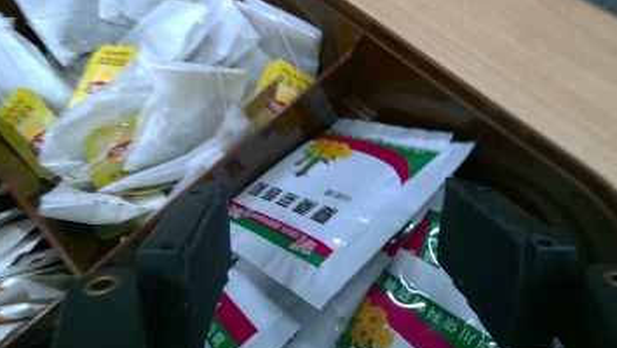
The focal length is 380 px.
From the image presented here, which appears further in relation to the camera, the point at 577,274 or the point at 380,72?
the point at 380,72

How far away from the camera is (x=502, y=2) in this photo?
23.2 cm

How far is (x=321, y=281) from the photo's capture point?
0.113 metres

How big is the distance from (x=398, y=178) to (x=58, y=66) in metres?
0.145

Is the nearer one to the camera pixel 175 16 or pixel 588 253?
pixel 588 253

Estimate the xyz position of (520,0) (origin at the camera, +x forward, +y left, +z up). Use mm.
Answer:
(233, -130, 106)

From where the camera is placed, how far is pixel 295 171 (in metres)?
0.146

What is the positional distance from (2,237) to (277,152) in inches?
4.15

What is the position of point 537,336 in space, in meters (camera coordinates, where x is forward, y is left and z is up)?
(0.068, -0.041, -0.030)

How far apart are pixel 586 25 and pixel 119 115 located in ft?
0.848

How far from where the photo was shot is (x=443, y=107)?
5.34 inches

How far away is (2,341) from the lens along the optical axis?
0.100 meters

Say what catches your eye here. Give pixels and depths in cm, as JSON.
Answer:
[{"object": "top sachet", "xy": [339, 204], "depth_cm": 12.7}]

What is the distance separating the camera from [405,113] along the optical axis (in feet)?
0.500

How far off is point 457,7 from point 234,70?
158 millimetres

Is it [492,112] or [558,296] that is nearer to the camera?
[558,296]

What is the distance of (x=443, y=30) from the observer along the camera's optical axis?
222mm

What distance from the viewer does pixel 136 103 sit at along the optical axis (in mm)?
133
